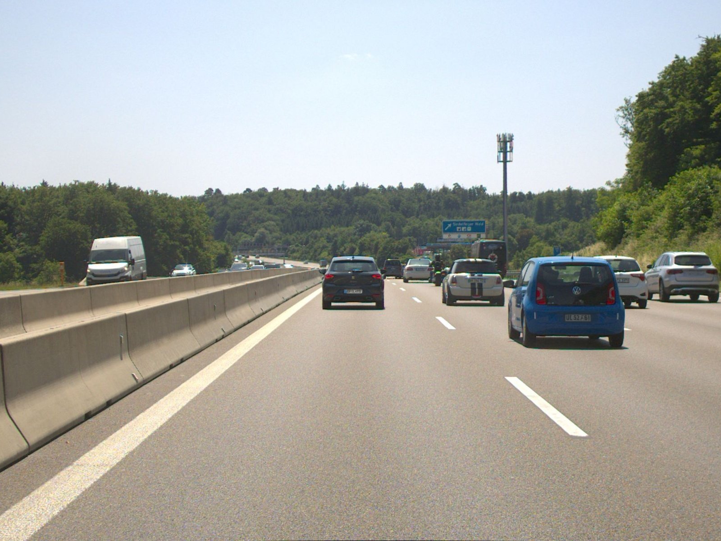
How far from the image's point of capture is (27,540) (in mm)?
8236

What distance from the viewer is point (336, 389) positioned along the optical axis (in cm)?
1719

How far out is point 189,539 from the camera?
27.0ft

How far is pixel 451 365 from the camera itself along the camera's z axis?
67.3 ft

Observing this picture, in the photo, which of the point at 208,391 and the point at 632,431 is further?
the point at 208,391

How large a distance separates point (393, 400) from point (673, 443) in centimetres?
420

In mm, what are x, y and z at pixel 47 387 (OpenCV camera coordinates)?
(-2517, 936, 12467)

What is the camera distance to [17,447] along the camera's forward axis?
35.7 feet

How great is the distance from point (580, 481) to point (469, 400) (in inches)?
221

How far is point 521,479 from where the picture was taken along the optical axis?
409 inches

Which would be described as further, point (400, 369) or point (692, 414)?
point (400, 369)

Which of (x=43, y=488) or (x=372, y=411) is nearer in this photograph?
(x=43, y=488)

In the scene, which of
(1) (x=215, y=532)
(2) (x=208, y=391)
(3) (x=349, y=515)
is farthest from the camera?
(2) (x=208, y=391)

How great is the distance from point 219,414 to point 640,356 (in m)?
9.67

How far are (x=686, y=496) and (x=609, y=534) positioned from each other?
1.54m

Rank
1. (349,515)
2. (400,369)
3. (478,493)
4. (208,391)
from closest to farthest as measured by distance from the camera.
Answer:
(349,515) < (478,493) < (208,391) < (400,369)

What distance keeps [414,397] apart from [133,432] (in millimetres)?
4096

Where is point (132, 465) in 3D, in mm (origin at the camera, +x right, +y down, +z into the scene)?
(-1646, 1395, 11177)

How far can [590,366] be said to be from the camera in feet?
67.2

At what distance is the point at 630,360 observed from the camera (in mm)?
21533

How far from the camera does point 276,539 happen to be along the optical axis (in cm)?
824

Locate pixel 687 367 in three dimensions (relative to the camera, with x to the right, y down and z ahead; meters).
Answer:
(4.32, 1.28, 20.39)

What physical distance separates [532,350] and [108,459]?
13227 mm
